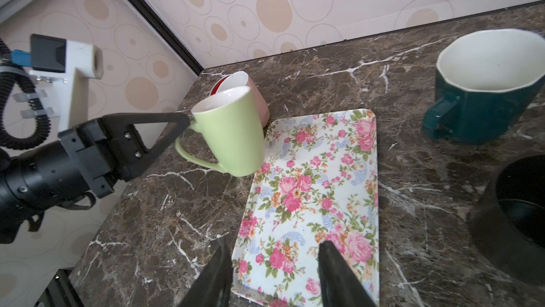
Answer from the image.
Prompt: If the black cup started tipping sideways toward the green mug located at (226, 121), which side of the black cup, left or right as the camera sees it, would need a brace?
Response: left

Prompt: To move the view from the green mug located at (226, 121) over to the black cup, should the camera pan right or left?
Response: right

